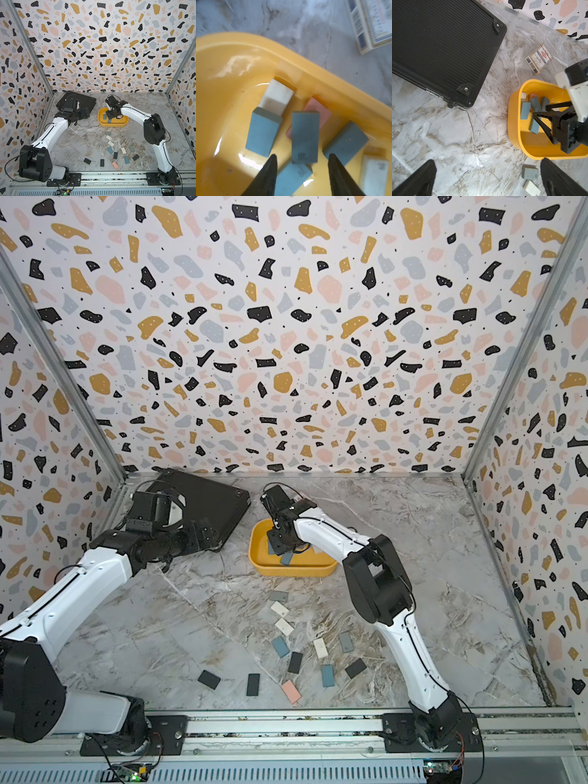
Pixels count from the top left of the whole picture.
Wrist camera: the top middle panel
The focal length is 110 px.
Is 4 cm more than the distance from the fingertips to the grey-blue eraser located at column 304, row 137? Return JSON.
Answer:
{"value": true}
